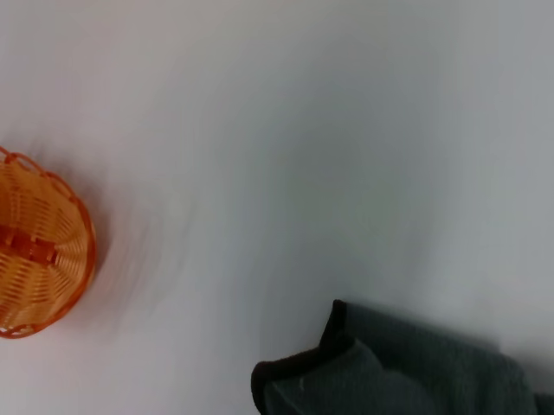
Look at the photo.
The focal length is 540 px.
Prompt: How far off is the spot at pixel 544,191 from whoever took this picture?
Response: Its depth is about 29.8 centimeters.

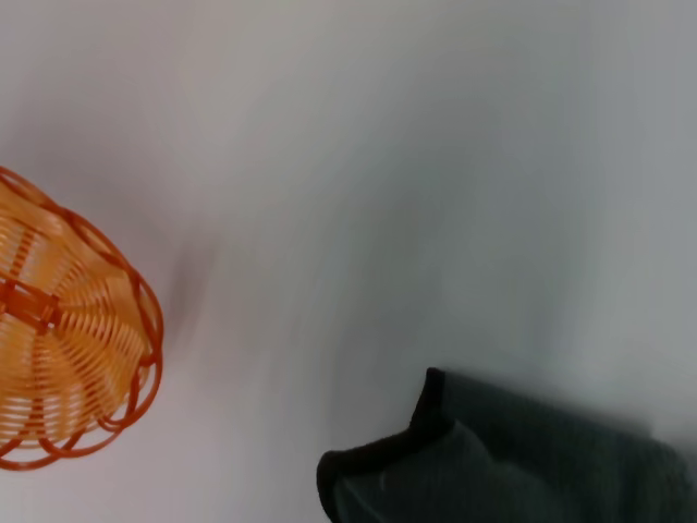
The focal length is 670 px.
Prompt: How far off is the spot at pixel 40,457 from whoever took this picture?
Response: Its depth is about 31.7 centimeters.

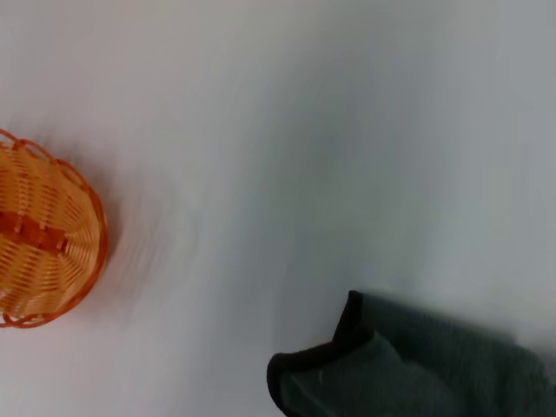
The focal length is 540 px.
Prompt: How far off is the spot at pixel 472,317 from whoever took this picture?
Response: Its depth is about 29.7 centimeters.

